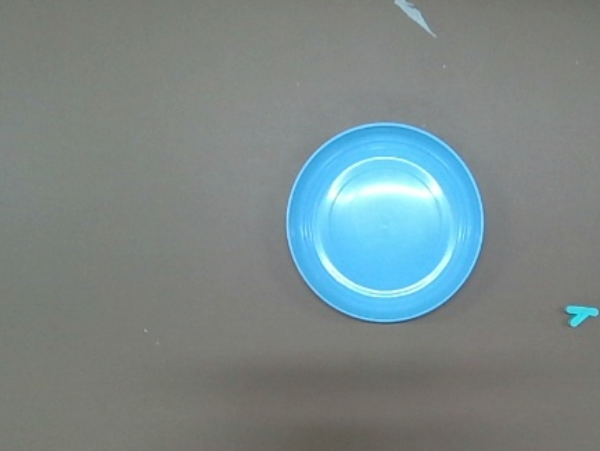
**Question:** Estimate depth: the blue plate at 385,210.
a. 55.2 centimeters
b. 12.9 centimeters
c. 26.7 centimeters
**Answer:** a

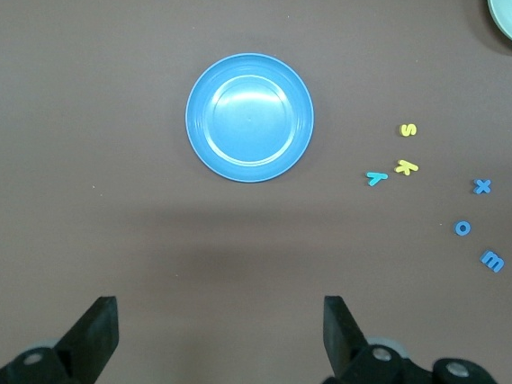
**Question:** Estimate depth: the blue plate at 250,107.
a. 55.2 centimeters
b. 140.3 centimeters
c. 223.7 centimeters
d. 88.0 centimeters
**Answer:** a

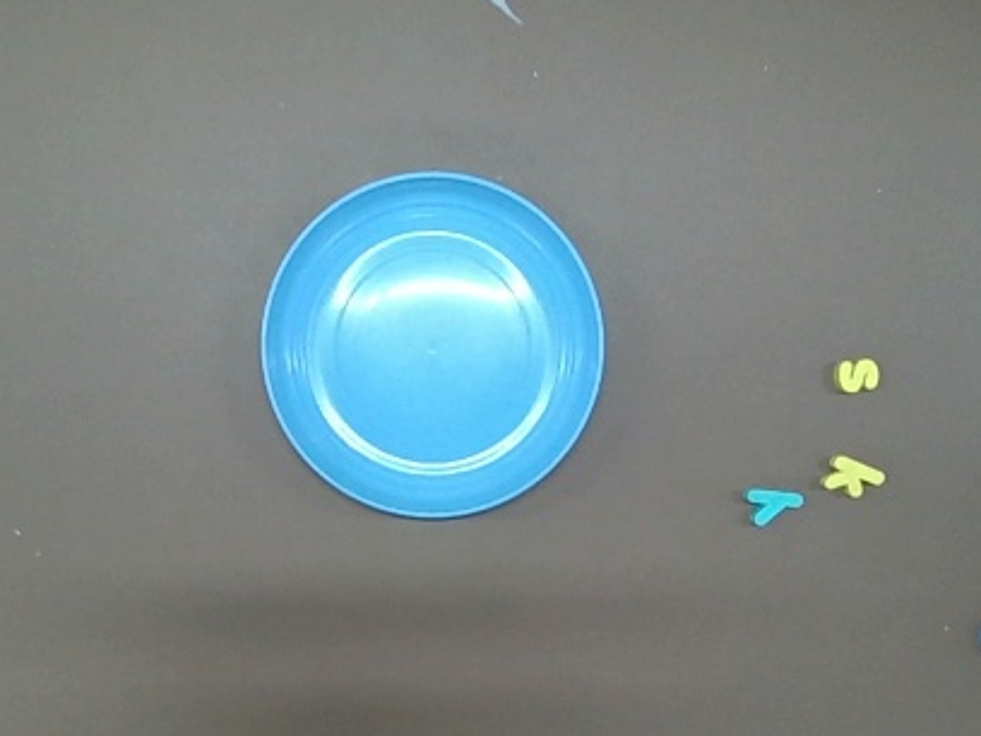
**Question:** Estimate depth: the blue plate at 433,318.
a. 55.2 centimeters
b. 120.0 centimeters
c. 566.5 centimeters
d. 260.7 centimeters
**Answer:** a

